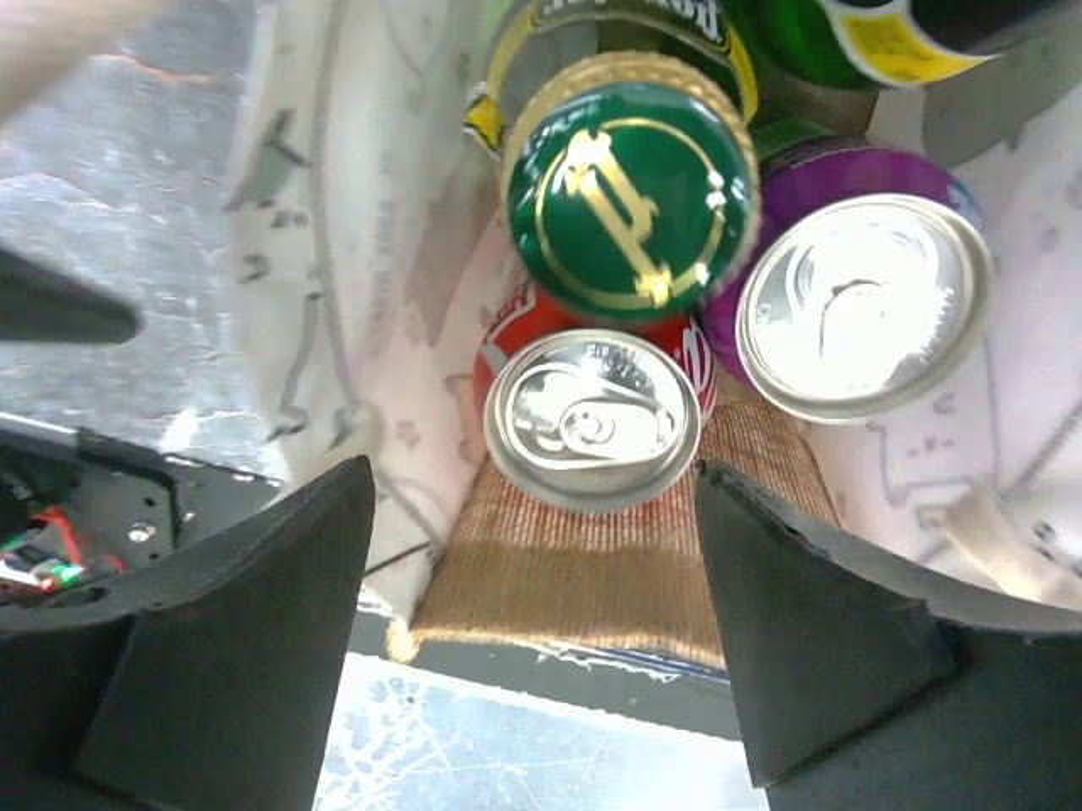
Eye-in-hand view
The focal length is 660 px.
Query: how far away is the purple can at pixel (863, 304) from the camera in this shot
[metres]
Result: The range from the camera to the purple can at pixel (863, 304) is 0.145 m.
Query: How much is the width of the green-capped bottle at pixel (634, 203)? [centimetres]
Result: The real width of the green-capped bottle at pixel (634, 203) is roughly 2.6 cm.
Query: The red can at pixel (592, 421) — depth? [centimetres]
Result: Seen from the camera, the red can at pixel (592, 421) lies at a depth of 16.4 cm.
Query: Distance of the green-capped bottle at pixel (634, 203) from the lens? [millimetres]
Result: From where the picture was taken, the green-capped bottle at pixel (634, 203) is about 66 mm away.
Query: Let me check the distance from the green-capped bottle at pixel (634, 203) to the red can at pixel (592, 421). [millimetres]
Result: The green-capped bottle at pixel (634, 203) and the red can at pixel (592, 421) sit about 102 mm from each other.
